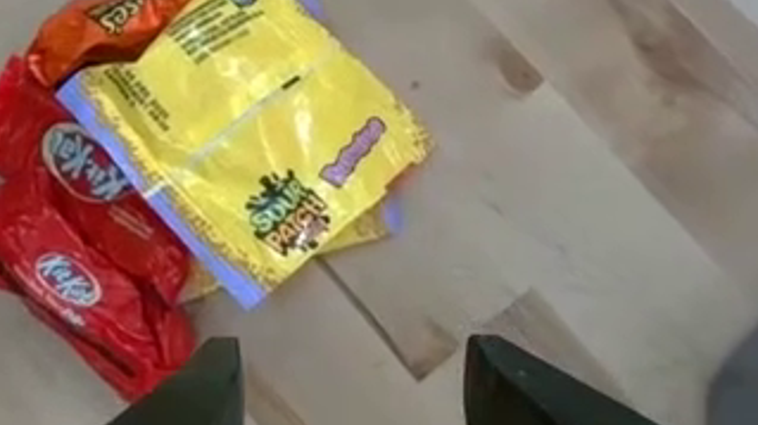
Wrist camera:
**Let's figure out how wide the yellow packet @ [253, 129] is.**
72 millimetres.

